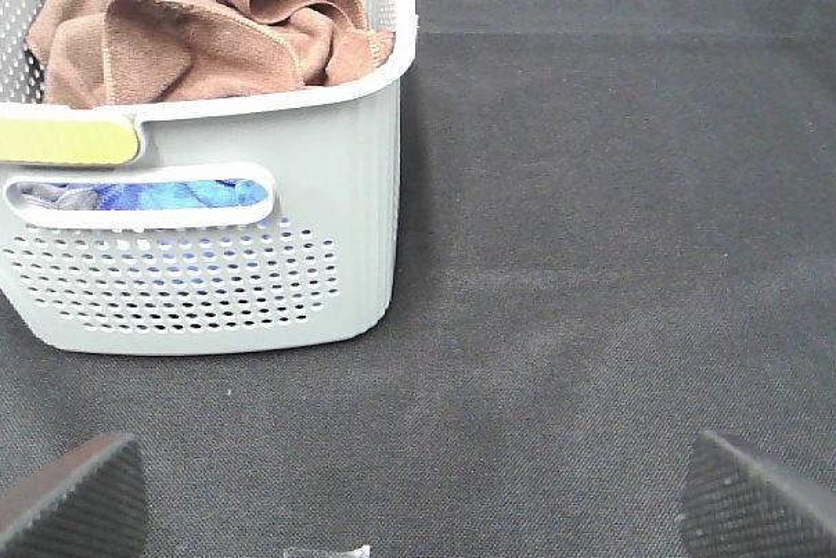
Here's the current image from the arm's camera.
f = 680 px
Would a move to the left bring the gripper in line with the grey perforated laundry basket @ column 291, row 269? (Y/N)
Y
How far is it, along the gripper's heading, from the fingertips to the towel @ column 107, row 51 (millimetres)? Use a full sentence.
Counting only the direction the gripper points, the towel @ column 107, row 51 is ahead of the jaw tips by 362 millimetres.
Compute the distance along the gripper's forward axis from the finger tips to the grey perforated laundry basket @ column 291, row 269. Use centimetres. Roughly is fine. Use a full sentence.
To be level with the grey perforated laundry basket @ column 291, row 269, the gripper must still advance 26 centimetres.
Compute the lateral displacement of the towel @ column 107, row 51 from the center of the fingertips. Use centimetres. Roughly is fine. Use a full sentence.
The lateral move that lines the hand up with the towel @ column 107, row 51 is 19 centimetres left.
